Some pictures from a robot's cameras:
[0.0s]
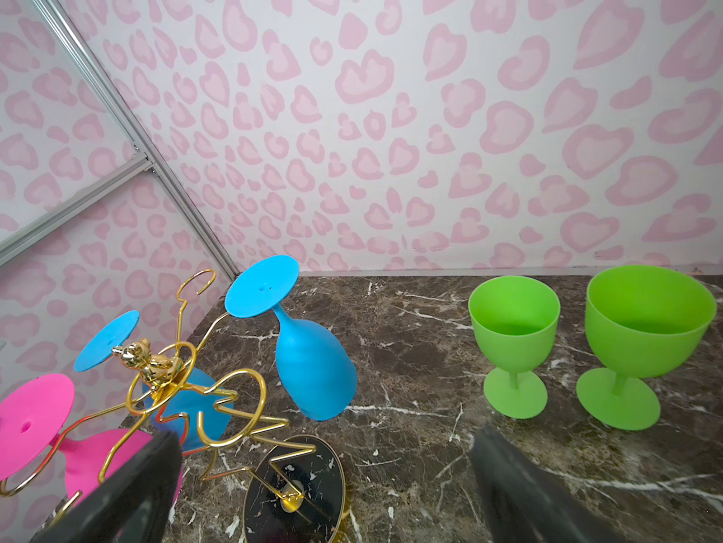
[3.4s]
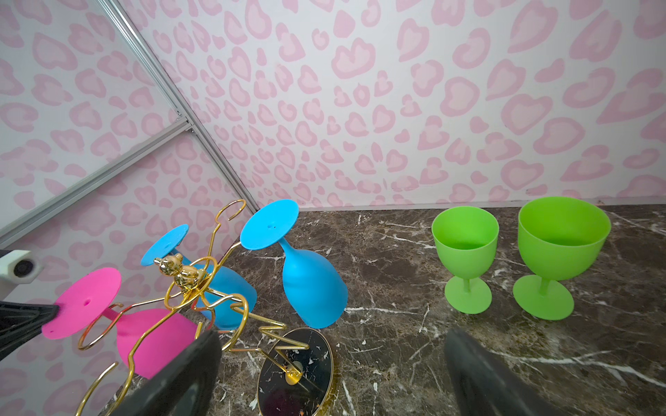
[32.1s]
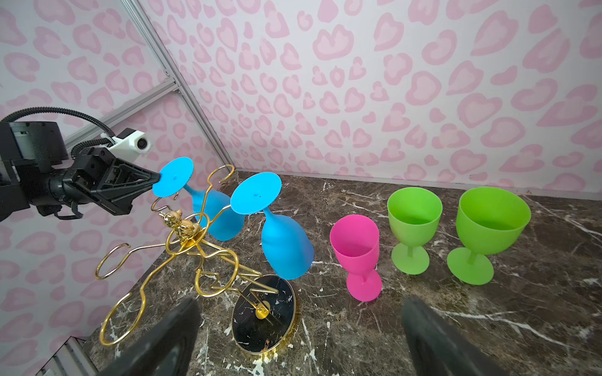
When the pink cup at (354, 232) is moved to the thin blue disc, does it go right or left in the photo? Left
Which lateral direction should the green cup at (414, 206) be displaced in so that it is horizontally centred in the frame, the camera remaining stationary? Left
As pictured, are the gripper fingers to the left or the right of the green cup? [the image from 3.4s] Left
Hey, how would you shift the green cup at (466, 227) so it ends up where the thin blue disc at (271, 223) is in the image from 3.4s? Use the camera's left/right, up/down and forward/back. Left 28.6 cm, up 1.2 cm and back 9.2 cm
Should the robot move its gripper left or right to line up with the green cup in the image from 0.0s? Right
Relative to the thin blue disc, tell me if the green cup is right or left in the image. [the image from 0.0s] Right
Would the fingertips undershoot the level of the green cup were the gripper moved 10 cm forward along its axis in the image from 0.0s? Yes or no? Yes
